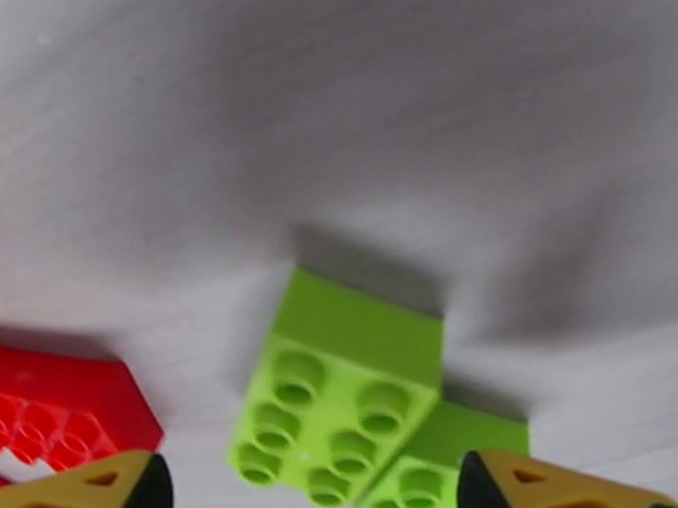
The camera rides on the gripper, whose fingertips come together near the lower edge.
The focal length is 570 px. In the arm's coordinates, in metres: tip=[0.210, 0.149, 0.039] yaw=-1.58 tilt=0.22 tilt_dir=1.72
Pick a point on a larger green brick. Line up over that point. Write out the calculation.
Larger green brick: pixel (348, 378)
Going straight down, the gripper lands at: (348, 436)
Gap right in the image ≈ -0.001 m
Gap up in the image ≈ 0.014 m
Image right, in the arm's axes = (cos(yaw), sin(yaw)) = (cos(-1.58), sin(-1.58)) = (-0.009, -1.000)
Image up, in the arm's axes = (-sin(yaw), cos(yaw)) = (1.000, -0.009)
Move = gap right × image right + gap up × image up = -0.001 × (-0.009, -1.000) + 0.014 × (1.000, -0.009) = (0.014, 0.001) m
New position = tip + move = (0.210, 0.149) + (0.014, 0.001) = (0.224, 0.150) m
Distance to move = √(0.014² + 0.001²) = 0.014 m
Lined up to begin with (within 0.02 m)? 0.014 < 0.02, so yes
